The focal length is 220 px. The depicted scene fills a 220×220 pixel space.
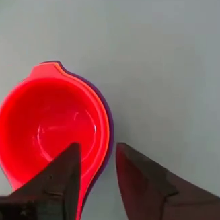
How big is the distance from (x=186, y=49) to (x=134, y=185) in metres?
0.148

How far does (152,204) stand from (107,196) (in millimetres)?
126

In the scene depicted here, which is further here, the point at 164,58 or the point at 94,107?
the point at 164,58

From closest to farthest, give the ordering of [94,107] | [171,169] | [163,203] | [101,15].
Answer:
[163,203] < [94,107] < [171,169] < [101,15]

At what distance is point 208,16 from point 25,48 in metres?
0.165

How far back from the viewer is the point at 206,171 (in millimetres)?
180

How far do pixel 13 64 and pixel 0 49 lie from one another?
0.022m

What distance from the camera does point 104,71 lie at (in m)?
0.197

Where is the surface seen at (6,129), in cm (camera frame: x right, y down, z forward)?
(-7.0, 1.3, 14.0)

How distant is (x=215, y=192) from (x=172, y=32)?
134 mm

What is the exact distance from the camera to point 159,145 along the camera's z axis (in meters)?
0.185

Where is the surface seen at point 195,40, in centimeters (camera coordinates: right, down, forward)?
(7.0, -5.8, 19.3)

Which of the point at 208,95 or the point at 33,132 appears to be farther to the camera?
the point at 208,95

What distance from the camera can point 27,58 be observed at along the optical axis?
20.5cm

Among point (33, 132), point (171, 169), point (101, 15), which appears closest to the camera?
point (33, 132)

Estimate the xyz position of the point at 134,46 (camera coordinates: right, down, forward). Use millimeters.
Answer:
(21, -56, 197)

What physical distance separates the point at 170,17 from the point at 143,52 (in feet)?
0.122

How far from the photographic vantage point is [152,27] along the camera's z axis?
19.8 centimetres

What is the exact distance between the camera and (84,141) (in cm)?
16.1

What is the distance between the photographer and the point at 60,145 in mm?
165

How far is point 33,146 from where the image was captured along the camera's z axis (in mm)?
158

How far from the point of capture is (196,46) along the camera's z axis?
0.632 ft

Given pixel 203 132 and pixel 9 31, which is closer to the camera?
pixel 203 132
